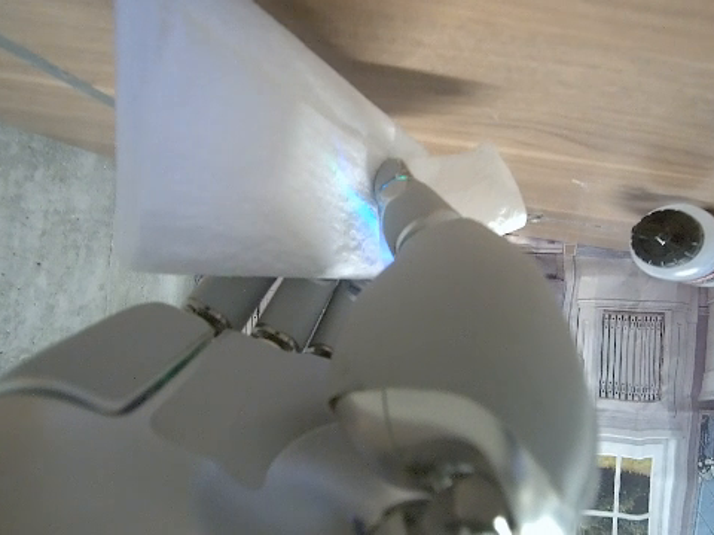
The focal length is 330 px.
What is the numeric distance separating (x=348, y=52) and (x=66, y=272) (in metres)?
0.570

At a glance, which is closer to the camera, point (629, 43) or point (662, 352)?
point (629, 43)

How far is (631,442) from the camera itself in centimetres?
70.1

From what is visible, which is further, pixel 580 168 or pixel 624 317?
pixel 624 317

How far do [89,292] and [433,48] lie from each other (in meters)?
0.637

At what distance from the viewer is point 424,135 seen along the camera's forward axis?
0.711ft

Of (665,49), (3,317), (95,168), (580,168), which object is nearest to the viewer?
(665,49)

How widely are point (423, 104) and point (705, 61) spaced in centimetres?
10.7

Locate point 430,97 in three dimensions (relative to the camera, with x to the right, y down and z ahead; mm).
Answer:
(37, -78, 164)

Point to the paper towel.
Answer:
[250, 164]

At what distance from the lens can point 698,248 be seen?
24.3 cm

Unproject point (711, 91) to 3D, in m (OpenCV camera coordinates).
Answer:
(0.133, -0.061, 0.117)

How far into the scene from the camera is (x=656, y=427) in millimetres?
694

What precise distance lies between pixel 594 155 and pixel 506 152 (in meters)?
0.051

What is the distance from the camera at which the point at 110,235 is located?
58.8 cm

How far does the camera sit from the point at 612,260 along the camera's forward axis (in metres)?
0.706

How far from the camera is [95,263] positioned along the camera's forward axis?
56.4 cm

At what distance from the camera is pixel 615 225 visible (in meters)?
0.412
